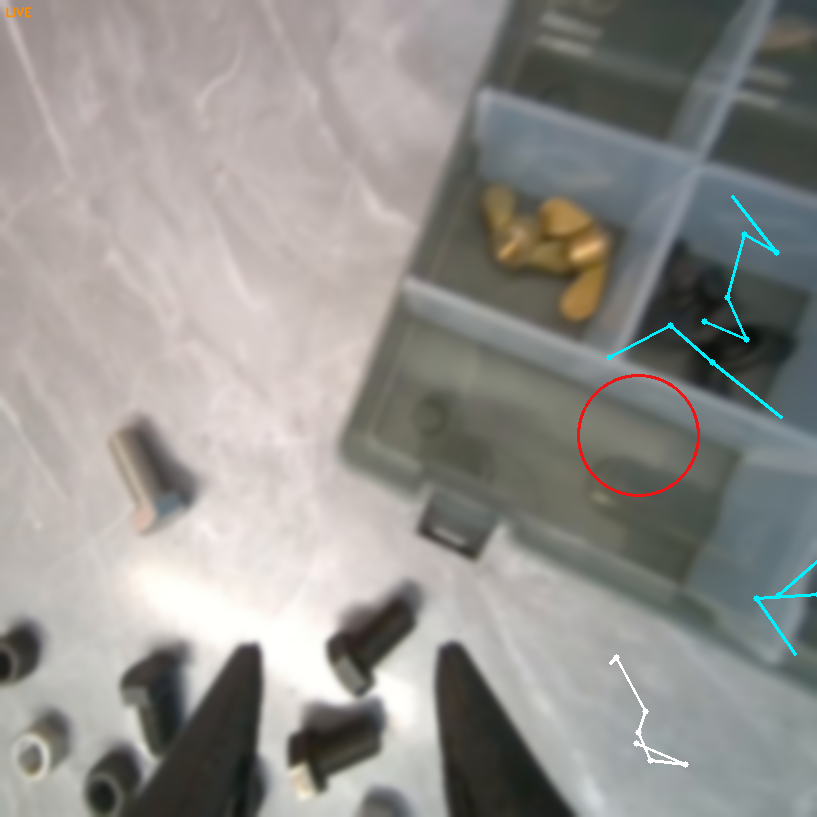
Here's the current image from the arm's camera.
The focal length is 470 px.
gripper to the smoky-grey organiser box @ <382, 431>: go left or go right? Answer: right
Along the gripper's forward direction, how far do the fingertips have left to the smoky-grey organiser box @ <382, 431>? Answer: roughly 5 inches
